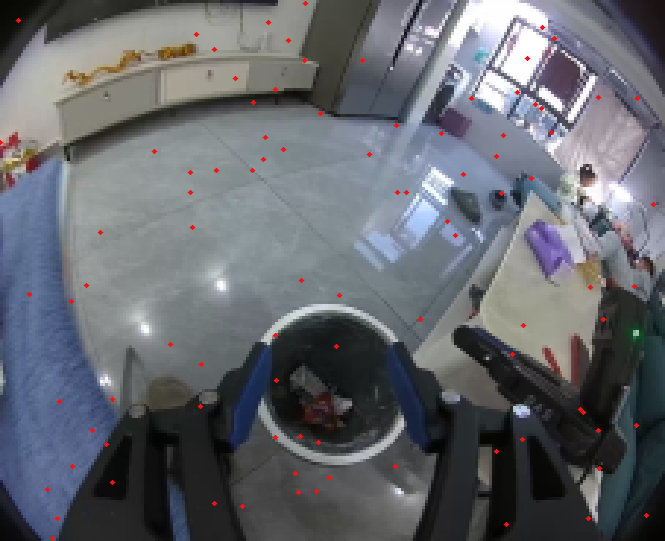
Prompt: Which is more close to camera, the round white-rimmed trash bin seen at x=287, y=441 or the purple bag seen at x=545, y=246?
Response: The round white-rimmed trash bin

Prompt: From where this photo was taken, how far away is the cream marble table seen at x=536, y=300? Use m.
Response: Around 0.35 m

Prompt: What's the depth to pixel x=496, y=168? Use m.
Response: Around 2.70 m

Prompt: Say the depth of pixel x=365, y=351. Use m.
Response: Around 0.44 m

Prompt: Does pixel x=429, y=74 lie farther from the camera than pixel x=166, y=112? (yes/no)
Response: Yes

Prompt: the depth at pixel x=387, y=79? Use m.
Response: Around 1.57 m

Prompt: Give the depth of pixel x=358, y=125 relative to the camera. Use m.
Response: Around 1.69 m

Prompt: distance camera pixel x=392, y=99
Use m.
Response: Around 1.82 m

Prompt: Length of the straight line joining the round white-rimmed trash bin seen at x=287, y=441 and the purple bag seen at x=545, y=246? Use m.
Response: Around 0.64 m

